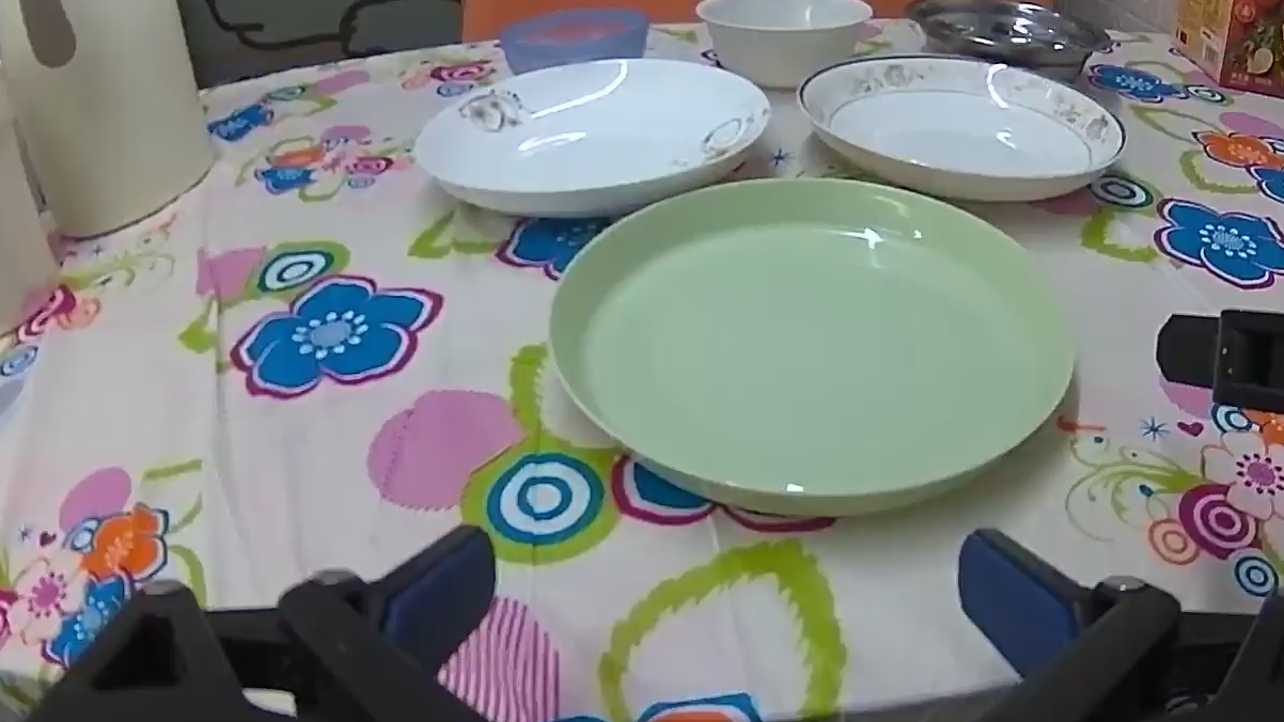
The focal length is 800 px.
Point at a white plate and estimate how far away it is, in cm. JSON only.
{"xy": [594, 132], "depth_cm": 43.2}
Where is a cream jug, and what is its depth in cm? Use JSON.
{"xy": [97, 40], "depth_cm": 31.6}
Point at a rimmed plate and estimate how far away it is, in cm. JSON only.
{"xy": [965, 129], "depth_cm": 44.0}
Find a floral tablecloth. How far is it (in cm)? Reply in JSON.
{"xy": [316, 381], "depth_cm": 26.5}
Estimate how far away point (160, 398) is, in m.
0.26
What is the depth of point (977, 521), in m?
0.21
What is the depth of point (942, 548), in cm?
20.7
